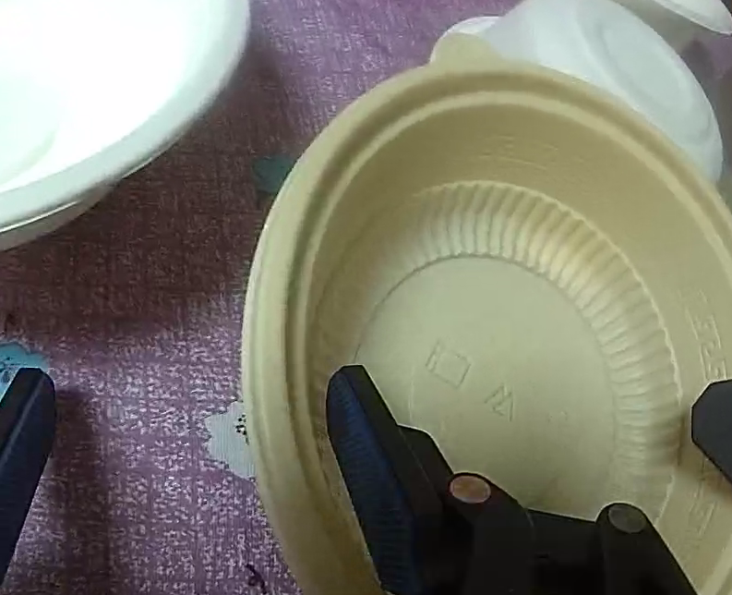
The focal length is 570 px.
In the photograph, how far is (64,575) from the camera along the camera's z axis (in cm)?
9.9

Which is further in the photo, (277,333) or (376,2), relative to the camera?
(376,2)

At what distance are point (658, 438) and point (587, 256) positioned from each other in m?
0.057

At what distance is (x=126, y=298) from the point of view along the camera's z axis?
13.0cm

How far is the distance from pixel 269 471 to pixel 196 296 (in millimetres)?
66

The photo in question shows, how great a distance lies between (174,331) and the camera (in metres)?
0.131

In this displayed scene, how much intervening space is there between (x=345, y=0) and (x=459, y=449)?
0.170 meters

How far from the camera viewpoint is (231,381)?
130mm

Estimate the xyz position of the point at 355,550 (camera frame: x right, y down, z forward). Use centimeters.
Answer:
(0.1, 3.9, 8.4)

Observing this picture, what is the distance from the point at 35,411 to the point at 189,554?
0.046 meters

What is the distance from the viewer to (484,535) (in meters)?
0.076

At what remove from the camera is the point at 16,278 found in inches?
4.82

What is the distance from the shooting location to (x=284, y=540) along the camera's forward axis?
0.264 feet

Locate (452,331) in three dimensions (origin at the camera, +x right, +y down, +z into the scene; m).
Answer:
(0.023, 0.009, 0.150)

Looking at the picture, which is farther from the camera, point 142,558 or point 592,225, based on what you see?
point 592,225

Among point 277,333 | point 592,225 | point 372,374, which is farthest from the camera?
point 592,225

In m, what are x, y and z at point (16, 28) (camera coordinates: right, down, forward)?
(-0.110, -0.088, 0.144)

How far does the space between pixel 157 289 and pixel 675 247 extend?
14.4cm

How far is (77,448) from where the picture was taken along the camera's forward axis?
11.2cm

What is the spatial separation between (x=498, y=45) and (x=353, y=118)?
8.7cm

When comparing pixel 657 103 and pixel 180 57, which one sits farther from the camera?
pixel 657 103

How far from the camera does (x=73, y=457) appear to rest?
0.110 metres

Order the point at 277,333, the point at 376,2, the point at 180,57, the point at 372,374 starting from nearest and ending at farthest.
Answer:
the point at 277,333 → the point at 180,57 → the point at 372,374 → the point at 376,2
